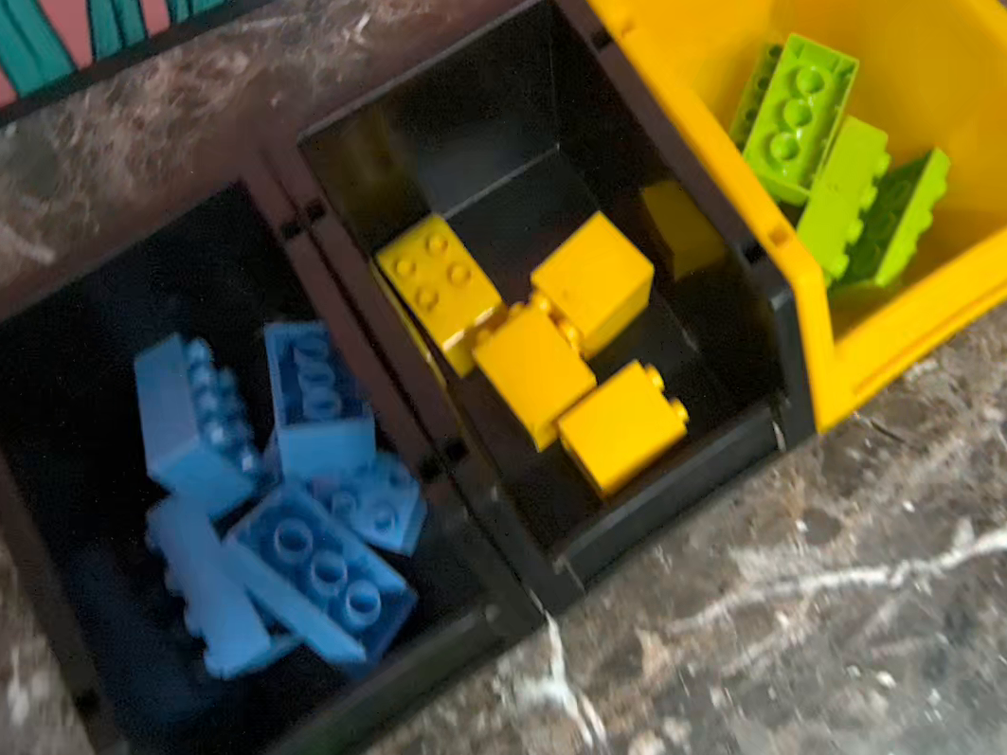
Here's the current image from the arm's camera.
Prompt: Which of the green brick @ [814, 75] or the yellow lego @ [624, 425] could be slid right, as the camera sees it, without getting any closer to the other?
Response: the green brick

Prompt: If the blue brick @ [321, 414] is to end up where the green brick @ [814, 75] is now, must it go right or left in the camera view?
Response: right

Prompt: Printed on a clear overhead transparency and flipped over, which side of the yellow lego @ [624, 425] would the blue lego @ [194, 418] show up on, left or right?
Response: right

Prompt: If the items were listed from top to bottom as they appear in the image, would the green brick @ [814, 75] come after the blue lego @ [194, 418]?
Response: no

